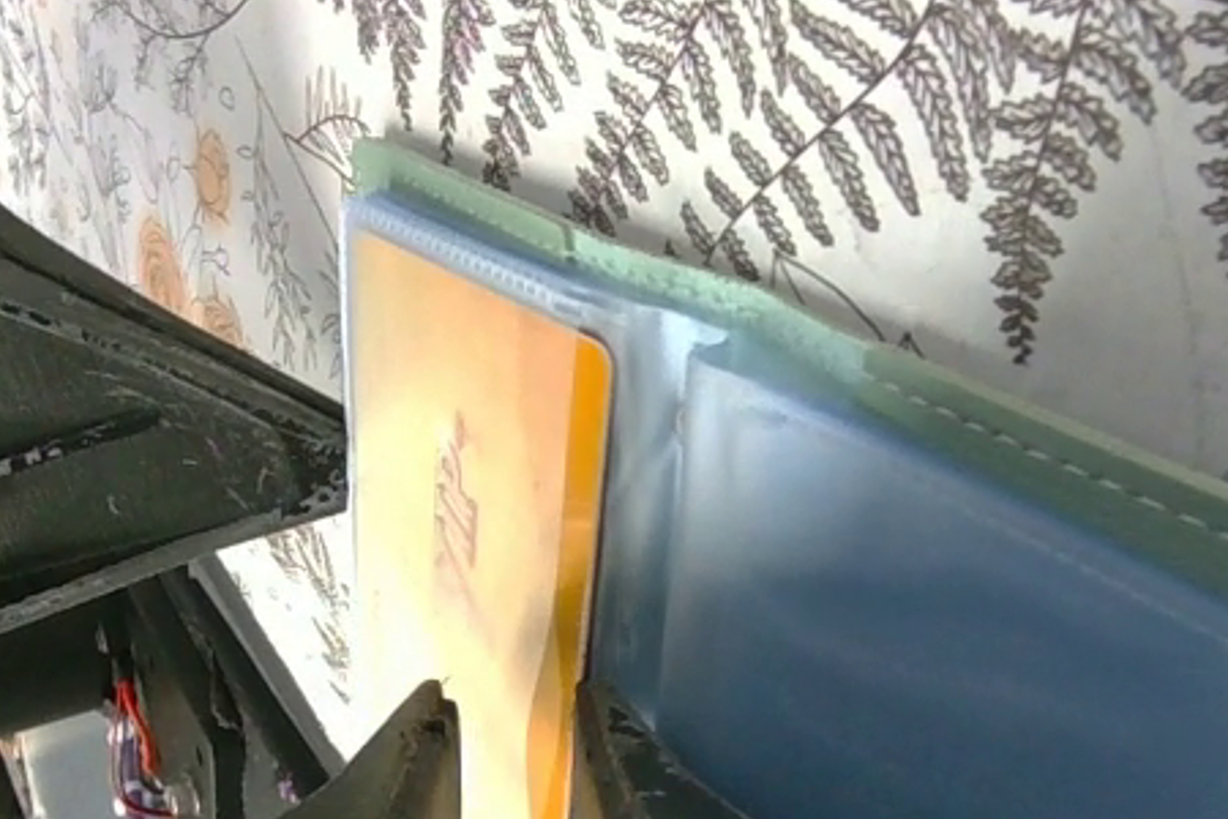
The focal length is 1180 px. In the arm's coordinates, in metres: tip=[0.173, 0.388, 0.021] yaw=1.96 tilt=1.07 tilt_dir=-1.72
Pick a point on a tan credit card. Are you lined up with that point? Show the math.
Tan credit card: pixel (473, 375)
Going straight down, the gripper lands at: (546, 694)
Offset right in the image ~ -0.015 m
Offset up in the image ~ 0.039 m
Image right, in the arm's axes = (cos(yaw), sin(yaw)) = (cos(1.96), sin(1.96)) = (-0.379, 0.925)
Image up, in the arm's axes = (-sin(yaw), cos(yaw)) = (-0.925, -0.379)
Move = offset right * image right + offset up * image up = -0.015 * (-0.379, 0.925) + 0.039 * (-0.925, -0.379) = (-0.030, -0.029) m
Target = tip + move = (0.173, 0.388) + (-0.030, -0.029) = (0.143, 0.359) m
Length of the move = sqrt((-0.030)**2 + (-0.029)**2) = 0.042 m
Lined up (within 0.02 m)? 0.042 >= 0.02, so no
